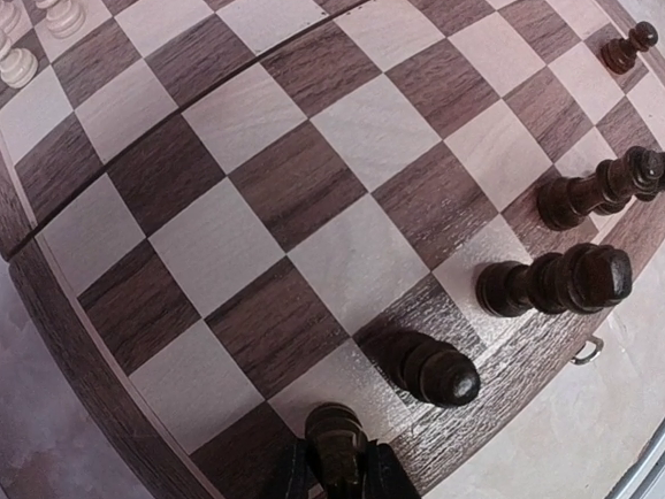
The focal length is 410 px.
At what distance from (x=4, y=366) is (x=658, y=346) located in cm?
29.5

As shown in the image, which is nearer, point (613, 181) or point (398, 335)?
point (613, 181)

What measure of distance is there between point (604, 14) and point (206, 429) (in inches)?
9.35

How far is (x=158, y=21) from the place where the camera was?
0.409ft

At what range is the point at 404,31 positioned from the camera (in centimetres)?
12.9

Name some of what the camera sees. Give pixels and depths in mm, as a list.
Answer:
- board (89,375): 107 mm

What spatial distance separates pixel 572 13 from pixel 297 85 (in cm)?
13.1

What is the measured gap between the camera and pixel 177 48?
12.3 centimetres

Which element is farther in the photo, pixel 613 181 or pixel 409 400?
pixel 409 400

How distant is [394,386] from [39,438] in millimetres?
144

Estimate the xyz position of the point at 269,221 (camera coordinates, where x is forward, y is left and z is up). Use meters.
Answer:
(0.117, 0.018, 0.008)

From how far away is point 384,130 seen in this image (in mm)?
123

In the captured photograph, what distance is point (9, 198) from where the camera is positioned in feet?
0.368

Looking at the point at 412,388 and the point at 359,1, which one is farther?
the point at 359,1

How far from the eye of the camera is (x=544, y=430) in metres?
0.138

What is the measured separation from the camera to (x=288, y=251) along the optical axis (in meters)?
0.116

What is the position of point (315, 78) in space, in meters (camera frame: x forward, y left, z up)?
(0.124, 0.005, 0.055)

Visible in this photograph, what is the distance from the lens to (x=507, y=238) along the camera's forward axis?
0.121 metres
